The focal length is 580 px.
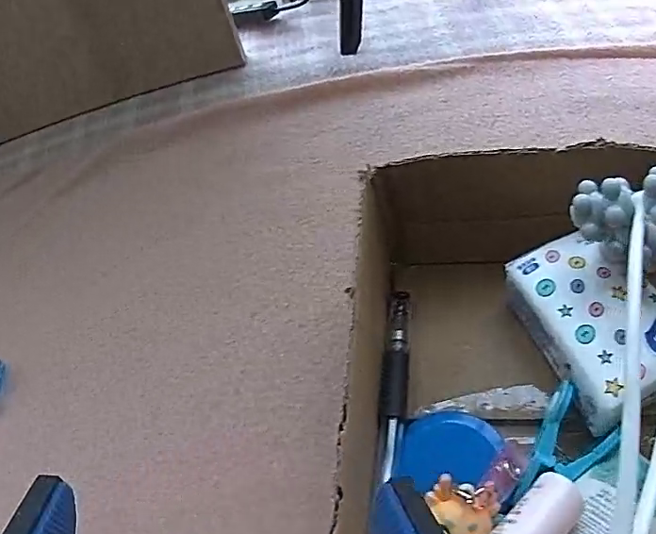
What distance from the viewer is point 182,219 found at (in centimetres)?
33.3

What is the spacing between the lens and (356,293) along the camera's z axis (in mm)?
201

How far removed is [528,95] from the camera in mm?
341

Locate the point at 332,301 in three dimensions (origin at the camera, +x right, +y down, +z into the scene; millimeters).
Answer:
(2, 16, 280)

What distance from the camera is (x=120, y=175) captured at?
0.372 metres

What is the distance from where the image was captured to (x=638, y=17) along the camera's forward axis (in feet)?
1.265

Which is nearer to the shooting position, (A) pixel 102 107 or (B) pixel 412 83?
(B) pixel 412 83

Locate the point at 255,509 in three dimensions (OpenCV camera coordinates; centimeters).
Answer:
(-2.8, 10.0, 22.5)

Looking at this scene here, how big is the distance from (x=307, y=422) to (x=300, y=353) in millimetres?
35

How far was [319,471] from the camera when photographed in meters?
0.231

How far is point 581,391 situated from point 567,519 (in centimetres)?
5.4

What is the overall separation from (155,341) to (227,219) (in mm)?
82

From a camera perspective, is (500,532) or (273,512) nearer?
(500,532)

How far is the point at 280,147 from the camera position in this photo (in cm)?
35.3

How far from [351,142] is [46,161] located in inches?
9.30

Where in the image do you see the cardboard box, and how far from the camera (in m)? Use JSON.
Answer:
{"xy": [367, 374], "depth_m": 0.202}

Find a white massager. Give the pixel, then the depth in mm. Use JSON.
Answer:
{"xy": [632, 358], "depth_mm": 170}

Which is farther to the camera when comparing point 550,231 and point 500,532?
point 550,231

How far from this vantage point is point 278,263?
299mm
